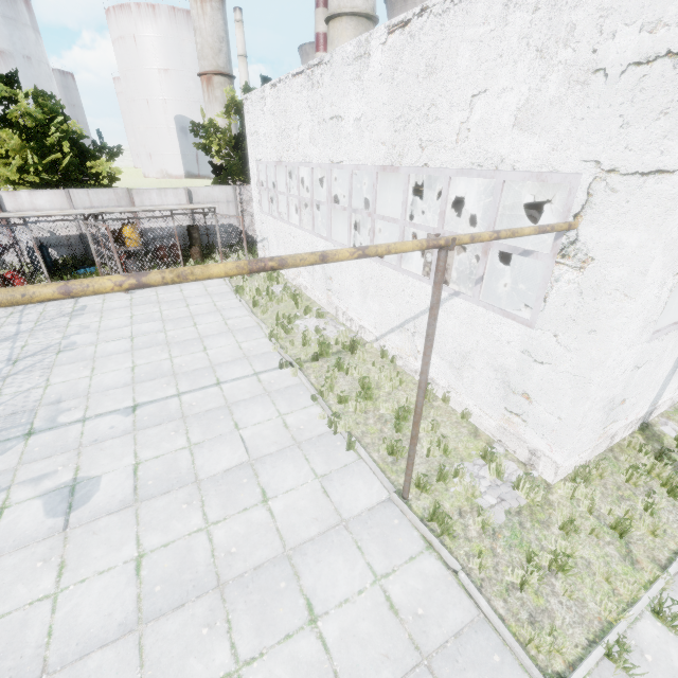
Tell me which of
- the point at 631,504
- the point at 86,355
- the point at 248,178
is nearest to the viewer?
the point at 631,504

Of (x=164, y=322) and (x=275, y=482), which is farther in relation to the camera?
(x=164, y=322)

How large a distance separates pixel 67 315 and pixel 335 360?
1062 centimetres

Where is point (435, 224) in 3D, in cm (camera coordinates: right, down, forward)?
(415, -492, 1451)

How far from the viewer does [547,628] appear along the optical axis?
173 inches

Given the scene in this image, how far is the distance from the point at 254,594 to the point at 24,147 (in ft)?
76.5

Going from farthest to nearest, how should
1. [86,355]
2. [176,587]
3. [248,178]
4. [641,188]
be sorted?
[248,178], [86,355], [176,587], [641,188]

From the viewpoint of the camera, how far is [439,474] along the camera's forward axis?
6191 mm

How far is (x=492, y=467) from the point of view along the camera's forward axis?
625 centimetres

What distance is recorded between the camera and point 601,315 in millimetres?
5020

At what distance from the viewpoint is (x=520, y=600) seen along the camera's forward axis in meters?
4.68

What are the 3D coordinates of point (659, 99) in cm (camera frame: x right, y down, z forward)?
(378, -283, 399)

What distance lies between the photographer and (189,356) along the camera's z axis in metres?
10.3

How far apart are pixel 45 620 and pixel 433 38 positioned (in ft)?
36.7

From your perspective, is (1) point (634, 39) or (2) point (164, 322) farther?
(2) point (164, 322)

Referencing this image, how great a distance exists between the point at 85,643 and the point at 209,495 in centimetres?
226

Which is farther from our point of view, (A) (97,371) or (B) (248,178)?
(B) (248,178)

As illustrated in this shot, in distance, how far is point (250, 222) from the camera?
901 inches

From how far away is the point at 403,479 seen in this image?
6422 millimetres

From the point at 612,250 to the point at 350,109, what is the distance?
25.2 feet

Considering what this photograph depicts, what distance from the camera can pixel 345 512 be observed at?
5793mm

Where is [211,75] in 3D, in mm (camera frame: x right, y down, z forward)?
(-20299, -41862, 53906)

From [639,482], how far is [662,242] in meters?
4.59
